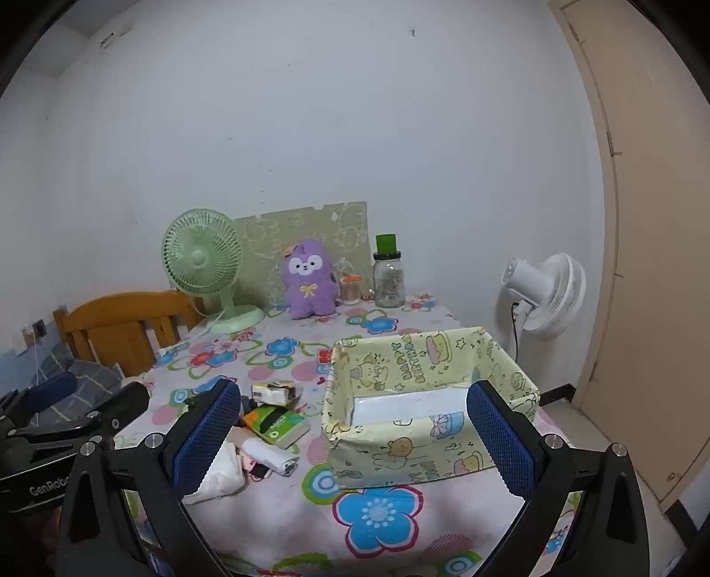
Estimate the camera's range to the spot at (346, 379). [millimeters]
329
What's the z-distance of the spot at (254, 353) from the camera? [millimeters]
534
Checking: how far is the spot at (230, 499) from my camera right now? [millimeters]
215
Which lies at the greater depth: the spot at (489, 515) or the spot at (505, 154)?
spot at (505, 154)
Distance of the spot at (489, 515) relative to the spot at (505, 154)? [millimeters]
961
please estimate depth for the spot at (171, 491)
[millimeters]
45
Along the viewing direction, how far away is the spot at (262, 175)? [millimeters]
706
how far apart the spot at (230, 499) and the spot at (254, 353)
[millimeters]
344
